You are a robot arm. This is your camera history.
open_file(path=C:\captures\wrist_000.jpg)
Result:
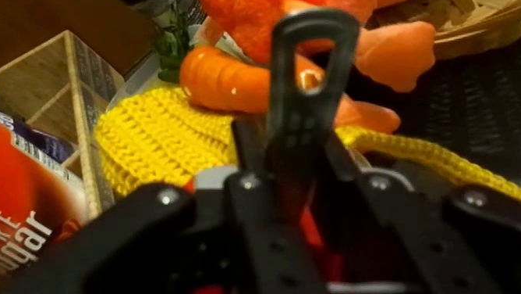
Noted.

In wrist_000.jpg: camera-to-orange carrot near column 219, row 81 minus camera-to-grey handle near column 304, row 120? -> Approximately 185 mm
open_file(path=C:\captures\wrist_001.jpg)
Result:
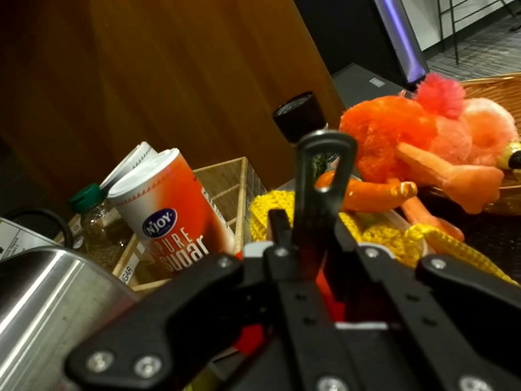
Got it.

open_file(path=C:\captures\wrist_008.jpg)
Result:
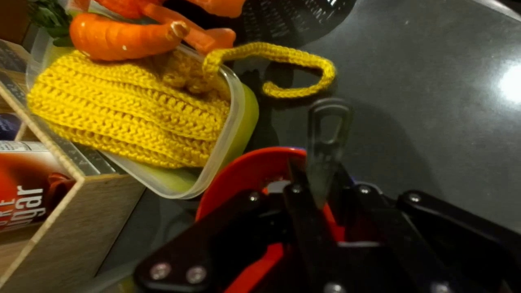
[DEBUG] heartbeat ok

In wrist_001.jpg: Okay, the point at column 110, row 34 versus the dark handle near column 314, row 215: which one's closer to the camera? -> The dark handle near column 314, row 215
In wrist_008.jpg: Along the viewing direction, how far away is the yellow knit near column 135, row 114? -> Approximately 248 mm
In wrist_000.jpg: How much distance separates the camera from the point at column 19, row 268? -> Approximately 325 mm
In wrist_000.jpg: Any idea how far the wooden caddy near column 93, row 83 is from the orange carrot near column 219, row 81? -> Approximately 196 mm
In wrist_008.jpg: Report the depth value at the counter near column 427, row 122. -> Approximately 229 mm
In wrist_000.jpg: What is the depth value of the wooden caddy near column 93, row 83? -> Approximately 483 mm
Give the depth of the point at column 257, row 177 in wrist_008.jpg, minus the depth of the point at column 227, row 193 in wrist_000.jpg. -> 136 mm
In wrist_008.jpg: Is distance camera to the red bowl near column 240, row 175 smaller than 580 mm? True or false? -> True
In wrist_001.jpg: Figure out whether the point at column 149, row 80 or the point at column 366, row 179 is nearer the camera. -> The point at column 366, row 179
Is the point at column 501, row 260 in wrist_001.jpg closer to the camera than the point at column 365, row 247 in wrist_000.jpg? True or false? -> False
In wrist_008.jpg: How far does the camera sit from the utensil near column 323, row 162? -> Approximately 140 mm
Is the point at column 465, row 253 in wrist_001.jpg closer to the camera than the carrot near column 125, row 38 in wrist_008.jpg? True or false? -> False
